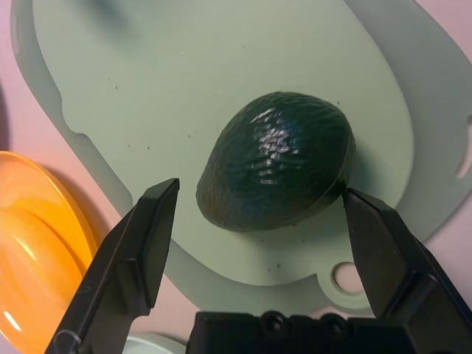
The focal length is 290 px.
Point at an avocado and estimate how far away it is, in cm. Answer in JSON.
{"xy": [276, 158], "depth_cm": 12.0}
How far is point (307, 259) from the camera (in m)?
0.180
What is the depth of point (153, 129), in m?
0.218
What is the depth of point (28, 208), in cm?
27.8
